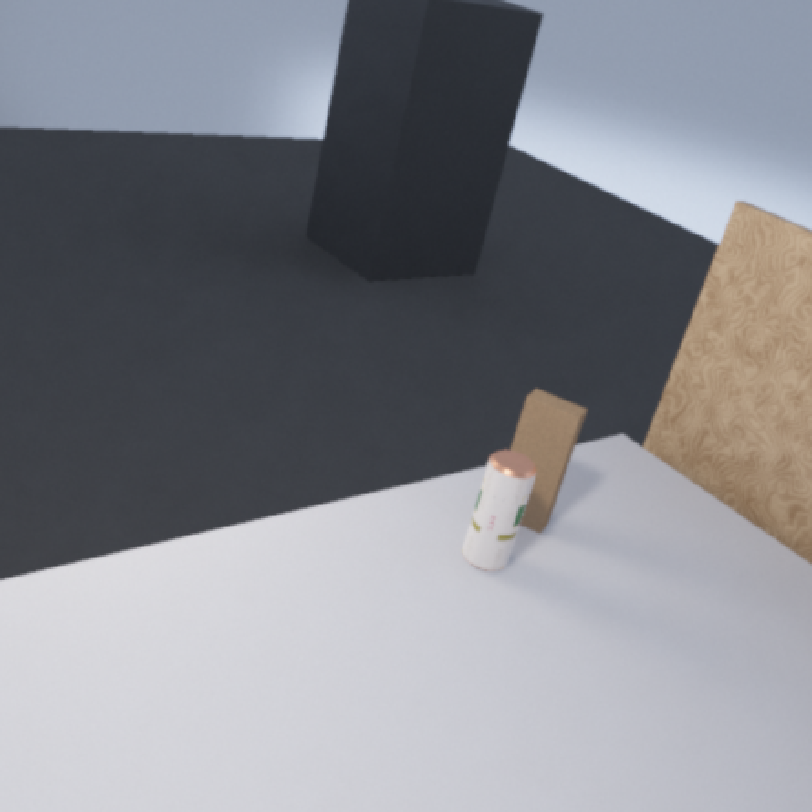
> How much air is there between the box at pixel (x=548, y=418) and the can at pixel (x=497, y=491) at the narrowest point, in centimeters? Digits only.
7.0
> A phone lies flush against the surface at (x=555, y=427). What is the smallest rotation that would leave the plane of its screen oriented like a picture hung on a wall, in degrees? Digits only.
0
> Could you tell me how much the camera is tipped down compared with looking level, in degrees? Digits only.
27
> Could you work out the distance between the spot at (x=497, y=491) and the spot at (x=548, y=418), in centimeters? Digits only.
13.1
